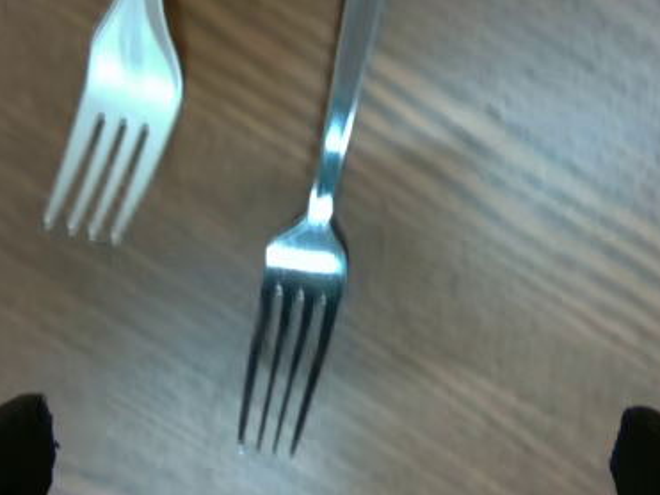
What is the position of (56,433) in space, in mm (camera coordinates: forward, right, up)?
(190, -89, -60)

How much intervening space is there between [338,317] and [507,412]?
6.1 cm

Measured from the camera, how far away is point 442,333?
0.578 ft

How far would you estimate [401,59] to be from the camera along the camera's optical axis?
15.5cm

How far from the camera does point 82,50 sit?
0.158m

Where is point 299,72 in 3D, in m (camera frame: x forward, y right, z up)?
(0.157, -0.008, 0.048)

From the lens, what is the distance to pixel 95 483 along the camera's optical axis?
7.66 inches

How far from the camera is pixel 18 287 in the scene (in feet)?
0.581

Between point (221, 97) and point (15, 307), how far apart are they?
0.301 ft

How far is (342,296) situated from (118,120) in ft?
0.268

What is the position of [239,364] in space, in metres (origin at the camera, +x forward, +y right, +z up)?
(0.181, -0.028, -0.036)

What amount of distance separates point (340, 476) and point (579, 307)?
3.63 inches

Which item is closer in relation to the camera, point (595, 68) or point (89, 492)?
point (595, 68)

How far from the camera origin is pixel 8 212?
17.1 centimetres

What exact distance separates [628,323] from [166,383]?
14.3cm

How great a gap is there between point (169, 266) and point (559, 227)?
115mm

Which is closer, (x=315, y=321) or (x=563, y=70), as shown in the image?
(x=563, y=70)

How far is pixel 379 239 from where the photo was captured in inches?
6.65

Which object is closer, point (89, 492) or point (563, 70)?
point (563, 70)

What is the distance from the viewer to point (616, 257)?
168 millimetres

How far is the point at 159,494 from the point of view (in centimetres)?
19.5
